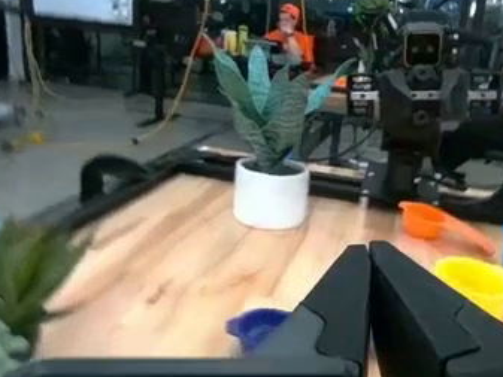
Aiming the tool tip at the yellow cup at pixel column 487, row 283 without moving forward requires 151mm right and 201mm down.
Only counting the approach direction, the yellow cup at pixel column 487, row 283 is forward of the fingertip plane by 312mm.
